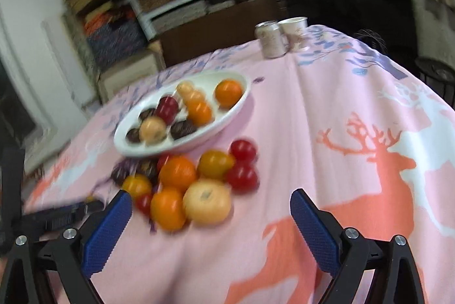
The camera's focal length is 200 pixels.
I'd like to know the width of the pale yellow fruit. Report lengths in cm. around 4.3 cm
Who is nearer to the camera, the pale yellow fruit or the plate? the pale yellow fruit
